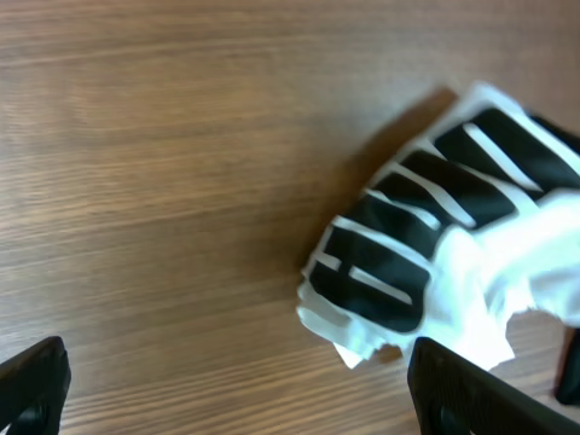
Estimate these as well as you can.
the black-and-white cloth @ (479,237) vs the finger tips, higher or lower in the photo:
higher
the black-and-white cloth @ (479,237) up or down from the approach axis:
down
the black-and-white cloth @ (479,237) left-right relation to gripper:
right
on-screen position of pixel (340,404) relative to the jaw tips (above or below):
below
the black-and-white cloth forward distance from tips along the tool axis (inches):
6
